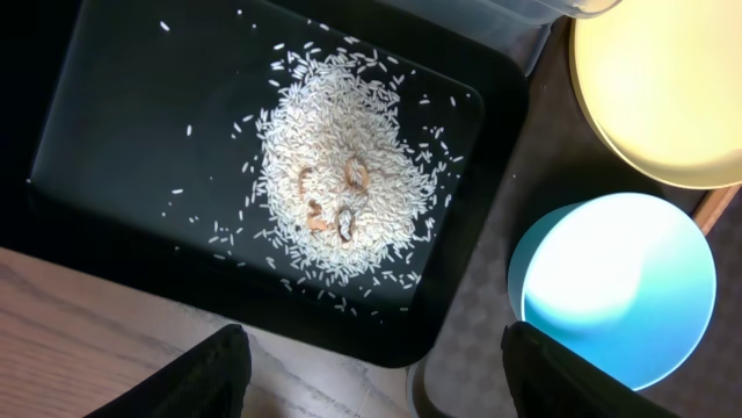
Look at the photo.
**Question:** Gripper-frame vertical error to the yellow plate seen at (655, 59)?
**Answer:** In the gripper's frame, the yellow plate's up/down displacement from the approach line is 0.053 meters up.

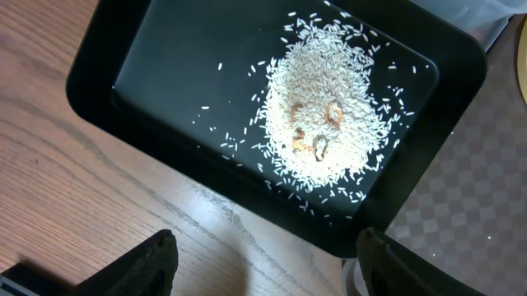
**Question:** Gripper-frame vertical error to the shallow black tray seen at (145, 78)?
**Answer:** In the gripper's frame, the shallow black tray's up/down displacement from the approach line is 0.023 meters up.

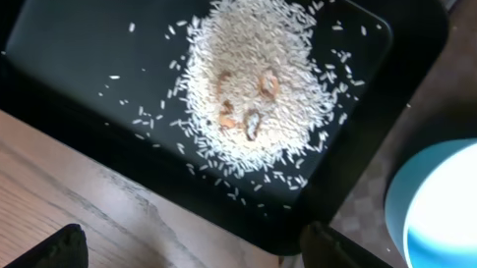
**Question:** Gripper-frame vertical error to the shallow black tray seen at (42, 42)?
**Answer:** In the gripper's frame, the shallow black tray seen at (42, 42)'s up/down displacement from the approach line is 0.024 meters up.

